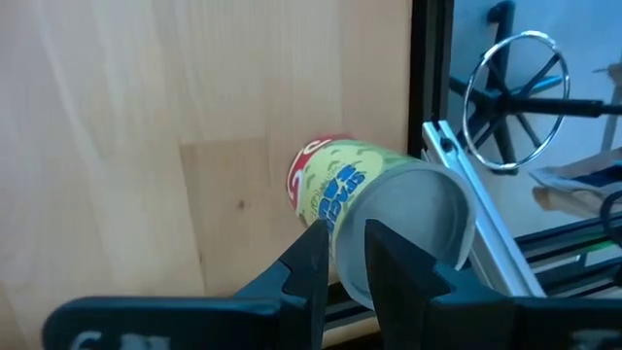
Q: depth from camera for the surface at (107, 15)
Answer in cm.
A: 14.1 centimeters
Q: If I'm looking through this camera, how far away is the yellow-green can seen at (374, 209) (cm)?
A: 12.1 centimeters
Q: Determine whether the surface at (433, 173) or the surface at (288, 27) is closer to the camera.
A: The surface at (433, 173)
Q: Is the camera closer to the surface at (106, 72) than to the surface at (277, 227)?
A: Yes
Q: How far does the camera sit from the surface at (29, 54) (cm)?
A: 13.6 centimeters
